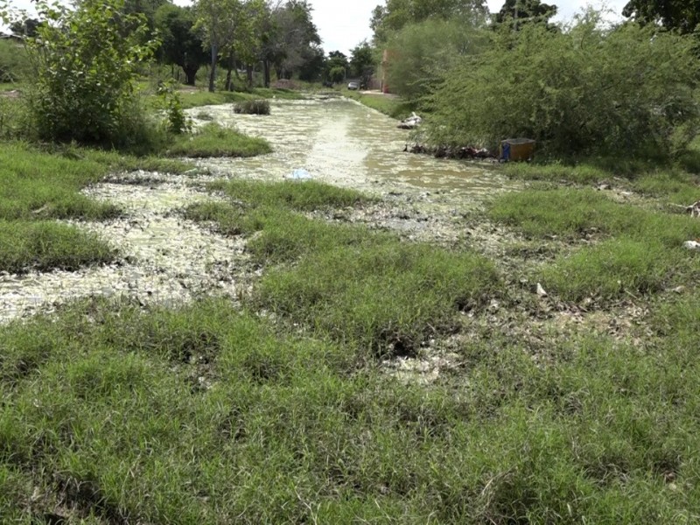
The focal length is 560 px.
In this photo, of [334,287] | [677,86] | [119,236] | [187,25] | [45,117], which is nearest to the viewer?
[334,287]

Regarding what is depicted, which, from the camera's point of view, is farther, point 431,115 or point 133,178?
point 431,115

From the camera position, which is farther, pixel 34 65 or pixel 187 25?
pixel 187 25

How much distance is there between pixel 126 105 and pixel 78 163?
311cm

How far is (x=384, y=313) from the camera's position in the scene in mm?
3973

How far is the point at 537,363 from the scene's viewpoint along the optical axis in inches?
138

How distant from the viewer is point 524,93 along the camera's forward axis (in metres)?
12.3

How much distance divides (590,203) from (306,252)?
4.62 m

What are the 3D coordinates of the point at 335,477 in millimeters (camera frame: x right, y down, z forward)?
(-63, 945, 2455)

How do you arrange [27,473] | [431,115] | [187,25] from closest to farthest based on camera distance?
1. [27,473]
2. [431,115]
3. [187,25]

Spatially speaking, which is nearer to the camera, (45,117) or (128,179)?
(128,179)

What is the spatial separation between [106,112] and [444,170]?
6758mm

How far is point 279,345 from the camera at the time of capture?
11.3 ft

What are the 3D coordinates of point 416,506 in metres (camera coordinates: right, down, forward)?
(0.27, 0.98, 2.25)

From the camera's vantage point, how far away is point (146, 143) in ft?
37.2

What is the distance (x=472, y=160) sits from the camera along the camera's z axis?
12953 mm

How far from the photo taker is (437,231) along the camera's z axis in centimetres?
667

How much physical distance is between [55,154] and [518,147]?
9.14 m

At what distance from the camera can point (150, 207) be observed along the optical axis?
6.91 meters

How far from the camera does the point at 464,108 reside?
13258 millimetres

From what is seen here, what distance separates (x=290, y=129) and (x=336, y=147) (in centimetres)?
422

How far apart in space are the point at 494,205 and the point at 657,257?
2741mm

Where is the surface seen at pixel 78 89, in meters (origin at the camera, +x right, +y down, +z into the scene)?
(-4.97, -3.16, 10.21)
